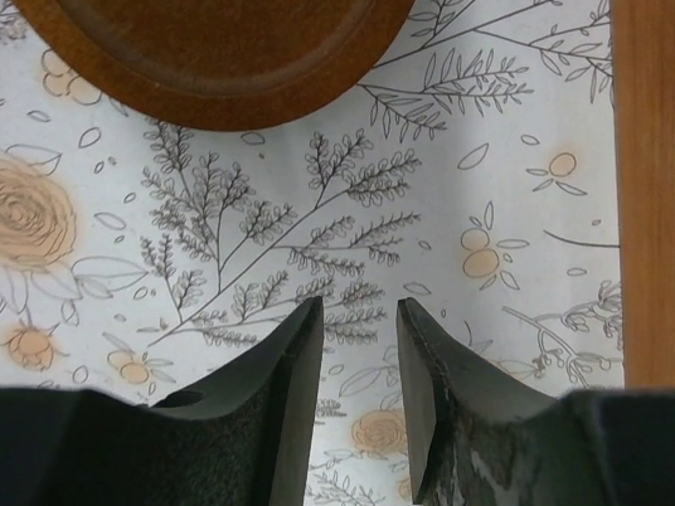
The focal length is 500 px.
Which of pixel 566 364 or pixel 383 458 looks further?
pixel 383 458

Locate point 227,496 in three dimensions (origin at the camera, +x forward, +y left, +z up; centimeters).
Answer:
(5.9, 1.3, -2.9)

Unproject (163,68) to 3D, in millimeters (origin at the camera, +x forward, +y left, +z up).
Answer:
(134, 47, 50)

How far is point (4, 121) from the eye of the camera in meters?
0.151

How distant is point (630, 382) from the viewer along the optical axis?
0.627 ft

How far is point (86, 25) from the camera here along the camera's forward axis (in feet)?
0.422

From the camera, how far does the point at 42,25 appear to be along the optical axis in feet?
0.417

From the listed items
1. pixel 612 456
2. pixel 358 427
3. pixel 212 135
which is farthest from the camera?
pixel 358 427

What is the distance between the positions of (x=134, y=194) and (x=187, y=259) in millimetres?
28

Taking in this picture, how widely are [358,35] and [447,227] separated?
0.226ft

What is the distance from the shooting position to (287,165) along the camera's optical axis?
0.514ft

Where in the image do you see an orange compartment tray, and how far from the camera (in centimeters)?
(660, 155), 12.8 centimeters

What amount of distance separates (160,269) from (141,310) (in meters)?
0.019

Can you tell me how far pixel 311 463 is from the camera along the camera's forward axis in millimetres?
219

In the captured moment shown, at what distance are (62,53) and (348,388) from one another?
14.7 centimetres

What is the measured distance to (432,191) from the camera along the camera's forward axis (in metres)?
0.160

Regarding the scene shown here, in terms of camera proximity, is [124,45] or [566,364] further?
[566,364]

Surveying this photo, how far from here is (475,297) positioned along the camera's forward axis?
0.178m
